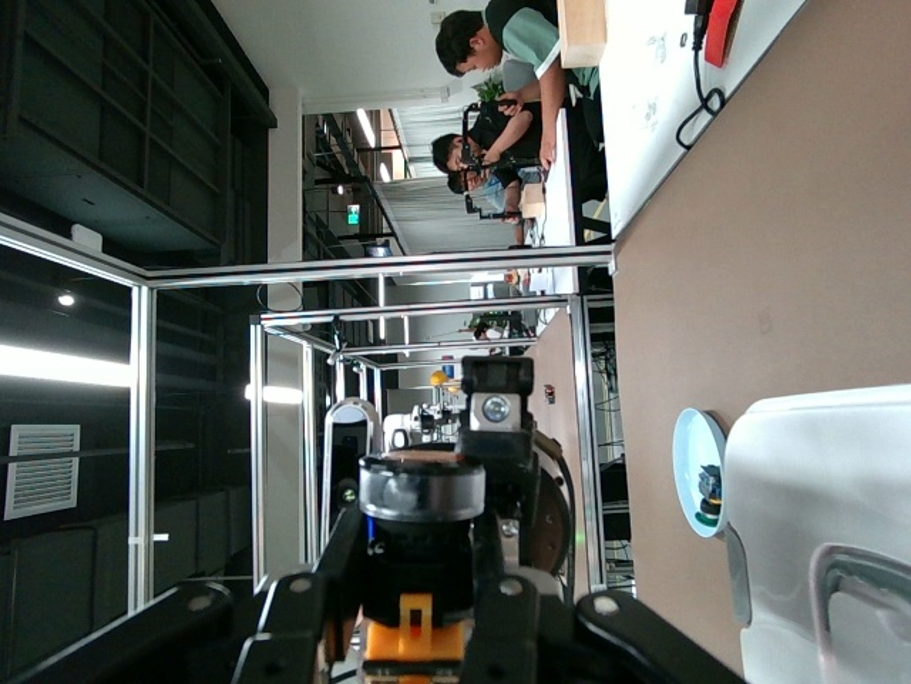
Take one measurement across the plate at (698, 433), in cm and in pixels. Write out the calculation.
Physical size ≈ 18.0 cm
Opposite edges: (698, 410), (701, 536)
Size in the image = √((701 - 698)² + (536 - 410)²) = 126 px
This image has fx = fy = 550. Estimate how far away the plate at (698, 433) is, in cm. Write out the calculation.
Distance = focal length · physical size / size in the image = 550 · 18.0 / 126 = 78.6 cm
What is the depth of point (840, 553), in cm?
26.5
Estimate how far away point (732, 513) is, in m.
0.38
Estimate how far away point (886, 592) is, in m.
0.23
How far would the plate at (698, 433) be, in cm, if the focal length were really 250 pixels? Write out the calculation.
Distance = focal length · physical size / size in the image = 250 · 18.0 / 126 = 35.7 cm
